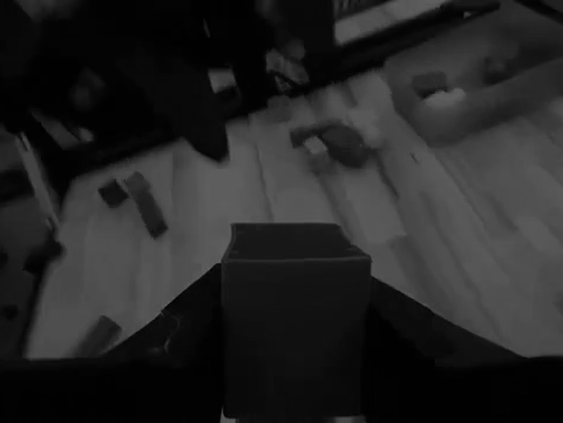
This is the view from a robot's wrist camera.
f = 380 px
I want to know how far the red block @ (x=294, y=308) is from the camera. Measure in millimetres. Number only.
80
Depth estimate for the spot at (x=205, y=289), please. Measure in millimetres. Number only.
85
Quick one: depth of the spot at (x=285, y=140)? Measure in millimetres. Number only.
555
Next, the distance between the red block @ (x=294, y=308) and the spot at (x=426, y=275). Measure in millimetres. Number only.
330
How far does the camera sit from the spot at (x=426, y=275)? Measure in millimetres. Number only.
377
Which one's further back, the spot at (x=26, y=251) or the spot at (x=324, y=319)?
spot at (x=26, y=251)
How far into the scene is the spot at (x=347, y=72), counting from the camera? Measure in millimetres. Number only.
608
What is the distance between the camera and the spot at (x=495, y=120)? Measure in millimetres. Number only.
463
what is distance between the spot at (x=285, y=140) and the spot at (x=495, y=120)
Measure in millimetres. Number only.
261
